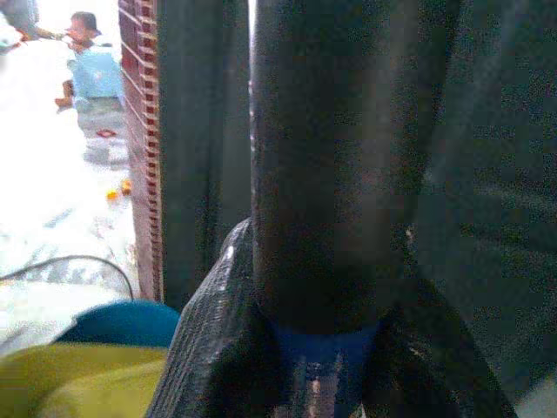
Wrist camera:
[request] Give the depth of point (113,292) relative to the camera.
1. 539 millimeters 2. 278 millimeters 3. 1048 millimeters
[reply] 3
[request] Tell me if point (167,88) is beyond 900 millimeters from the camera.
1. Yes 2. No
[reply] 2
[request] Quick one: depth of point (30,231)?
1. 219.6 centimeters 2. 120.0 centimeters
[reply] 2
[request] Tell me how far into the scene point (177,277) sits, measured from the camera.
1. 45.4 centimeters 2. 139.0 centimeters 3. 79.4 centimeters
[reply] 3
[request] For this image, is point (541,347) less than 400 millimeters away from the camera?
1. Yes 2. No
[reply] 2
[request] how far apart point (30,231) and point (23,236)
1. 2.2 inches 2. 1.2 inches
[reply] 2
